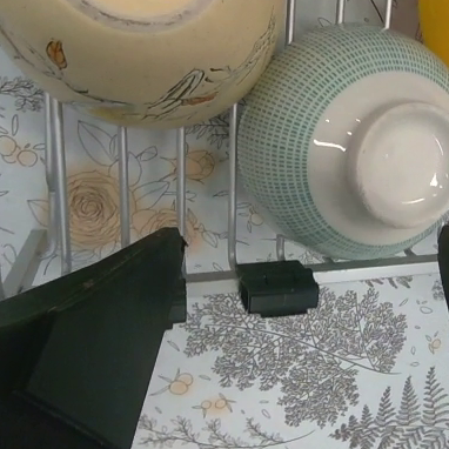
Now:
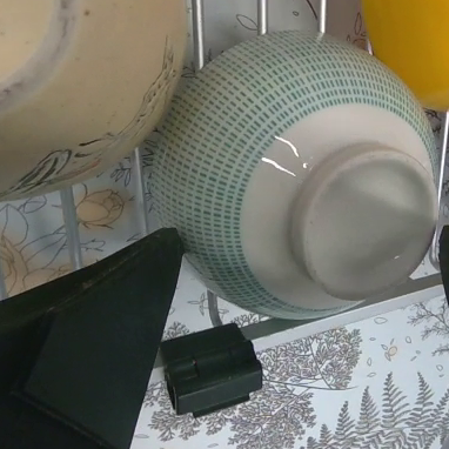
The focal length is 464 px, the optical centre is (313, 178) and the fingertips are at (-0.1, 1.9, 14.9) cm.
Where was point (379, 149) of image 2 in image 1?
[421, 103]
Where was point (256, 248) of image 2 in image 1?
[319, 177]
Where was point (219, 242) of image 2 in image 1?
[289, 172]
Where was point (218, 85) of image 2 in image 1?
[298, 54]
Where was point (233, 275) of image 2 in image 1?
[297, 202]
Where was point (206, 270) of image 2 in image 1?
[276, 200]
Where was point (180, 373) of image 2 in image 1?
[253, 281]
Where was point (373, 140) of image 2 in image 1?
[418, 99]
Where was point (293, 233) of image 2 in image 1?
[349, 163]
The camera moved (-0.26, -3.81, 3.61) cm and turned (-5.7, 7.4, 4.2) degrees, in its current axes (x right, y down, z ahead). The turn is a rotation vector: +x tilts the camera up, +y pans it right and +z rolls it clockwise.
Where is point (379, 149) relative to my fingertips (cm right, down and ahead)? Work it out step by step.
Same point in image 1: (421, 103)
Lens distortion: small
With the camera's turn undone = (421, 103) rotated by (5.7, -7.4, -4.2) degrees = (354, 51)
Disparity in y = 51 - 149 = -98 px
Pixels from centre = 51 - 178 = -127 px
Depth = (focal length * move down - pixels from centre * move ahead) / disparity = (464 * (-3.81) - (-127) * 3.61) / (-98) = (-1767.84 - (-458.47)) / (-98) = -1309.37 / (-98) = 13.4 cm
Right of the camera = (x - centre x) * depth / focal length = (379 - 313) * 13.4 / 464 = 1.9 cm
Down from the camera = (y - centre y) * depth / focal length = (149 - 178) * 13.4 / 464 = -0.8 cm
Offset = (right, down, depth) - fingertips = (1.9, -0.8, 13.4) - (-0.1, 1.9, 14.9) = (2.0, -2.7, -1.5) cm
Is that point where the fingertips would close? no
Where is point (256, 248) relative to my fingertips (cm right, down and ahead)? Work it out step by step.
Same point in image 1: (319, 177)
Lens distortion: small
With the camera's turn undone = (319, 177) rotated by (5.7, -7.4, -4.2) degrees = (257, 132)
Disparity in y = 132 - 248 = -116 px
Pixels from centre = 132 - 178 = -46 px
Depth = (focal length * move down - pixels from centre * move ahead) / disparity = (464 * (-3.81) - (-46) * 3.61) / (-116) = (-1767.84 - (-166.06)) / (-116) = -1601.78 / (-116) = 13.8 cm
Right of the camera = (x - centre x) * depth / focal length = (256 - 313) * 13.8 / 464 = -1.7 cm
Down from the camera = (y - centre y) * depth / focal length = (248 - 178) * 13.8 / 464 = 2.1 cm
Offset = (right, down, depth) - fingertips = (-1.7, 2.1, 13.8) - (-0.1, 1.9, 14.9) = (-1.6, 0.2, -1.1) cm
Is that point where the fingertips would close? yes
